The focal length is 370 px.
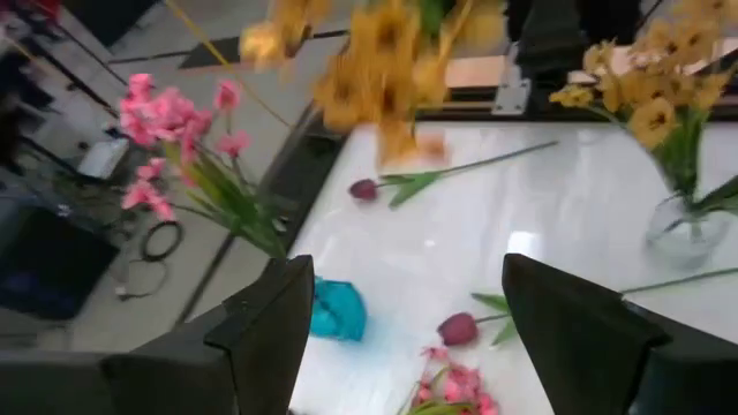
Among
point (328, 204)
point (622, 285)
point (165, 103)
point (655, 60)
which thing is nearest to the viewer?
point (655, 60)

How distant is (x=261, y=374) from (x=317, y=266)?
551mm

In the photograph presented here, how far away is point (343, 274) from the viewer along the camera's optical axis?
23.19 inches

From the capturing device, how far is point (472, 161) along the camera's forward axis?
0.624m

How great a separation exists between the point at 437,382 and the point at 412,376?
0.034 meters

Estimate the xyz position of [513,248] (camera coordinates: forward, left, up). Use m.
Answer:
(0.516, -0.196, -0.052)

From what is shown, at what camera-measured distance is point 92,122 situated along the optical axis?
258.4cm

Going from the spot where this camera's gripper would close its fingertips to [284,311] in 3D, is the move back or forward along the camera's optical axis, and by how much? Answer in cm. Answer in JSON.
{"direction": "back", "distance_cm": 2.8}

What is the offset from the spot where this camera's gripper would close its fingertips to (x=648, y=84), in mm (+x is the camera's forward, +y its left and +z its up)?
(166, -196, 113)

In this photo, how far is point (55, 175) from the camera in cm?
237.1

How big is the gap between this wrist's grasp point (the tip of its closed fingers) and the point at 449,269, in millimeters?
438

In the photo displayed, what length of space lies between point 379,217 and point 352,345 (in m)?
0.211

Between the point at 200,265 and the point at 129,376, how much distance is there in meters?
2.210

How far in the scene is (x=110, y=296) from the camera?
2.115 meters

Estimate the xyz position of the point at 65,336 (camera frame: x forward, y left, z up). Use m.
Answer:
(2.044, 1.698, -0.691)

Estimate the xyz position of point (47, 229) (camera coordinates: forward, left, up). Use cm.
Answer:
(194.6, 170.7, -9.9)

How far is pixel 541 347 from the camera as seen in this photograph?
0.086 metres

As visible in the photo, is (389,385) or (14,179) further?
(14,179)

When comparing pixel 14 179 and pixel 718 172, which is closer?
pixel 718 172

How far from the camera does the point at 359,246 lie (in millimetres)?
608

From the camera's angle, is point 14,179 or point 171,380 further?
point 14,179

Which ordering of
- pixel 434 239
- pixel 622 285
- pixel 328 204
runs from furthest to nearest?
pixel 328 204, pixel 434 239, pixel 622 285

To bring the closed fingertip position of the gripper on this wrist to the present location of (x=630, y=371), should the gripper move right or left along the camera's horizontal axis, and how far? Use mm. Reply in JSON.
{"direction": "right", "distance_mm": 32}

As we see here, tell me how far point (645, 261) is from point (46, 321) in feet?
9.309

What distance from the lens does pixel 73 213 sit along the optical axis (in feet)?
7.215

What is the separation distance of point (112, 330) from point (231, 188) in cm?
211.8

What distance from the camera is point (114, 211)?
2.379 metres
